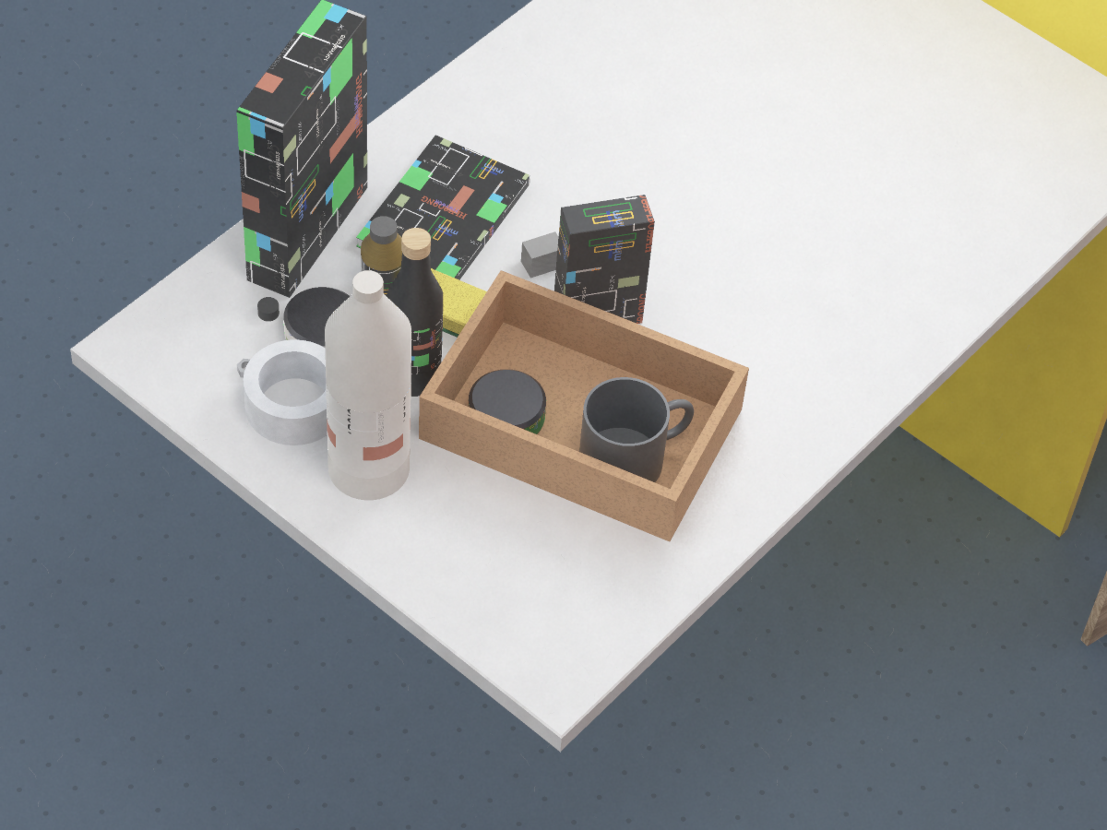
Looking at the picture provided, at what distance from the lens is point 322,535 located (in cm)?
286.3

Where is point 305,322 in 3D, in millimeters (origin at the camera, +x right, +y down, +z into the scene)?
(-274, -103, 2992)

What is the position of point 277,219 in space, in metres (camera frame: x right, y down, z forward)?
(-0.303, -0.214, 2.958)

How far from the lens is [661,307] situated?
3077mm

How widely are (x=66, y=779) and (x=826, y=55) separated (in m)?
1.399

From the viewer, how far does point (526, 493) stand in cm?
291.0

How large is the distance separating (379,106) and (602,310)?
1.542m

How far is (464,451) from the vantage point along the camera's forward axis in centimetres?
292.6

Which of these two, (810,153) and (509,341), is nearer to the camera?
(509,341)

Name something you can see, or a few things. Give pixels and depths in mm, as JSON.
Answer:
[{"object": "book", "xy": [453, 202], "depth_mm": 3135}, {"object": "block", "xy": [540, 254], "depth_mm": 3070}]

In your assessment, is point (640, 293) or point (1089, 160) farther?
point (1089, 160)

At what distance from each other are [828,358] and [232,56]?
1744mm

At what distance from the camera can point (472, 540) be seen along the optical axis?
9.412ft

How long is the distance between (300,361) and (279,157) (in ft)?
0.766

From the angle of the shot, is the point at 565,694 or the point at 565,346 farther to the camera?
the point at 565,346

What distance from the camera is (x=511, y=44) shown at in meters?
3.319

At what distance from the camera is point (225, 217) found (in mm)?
4263

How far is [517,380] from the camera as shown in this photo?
295.5 centimetres
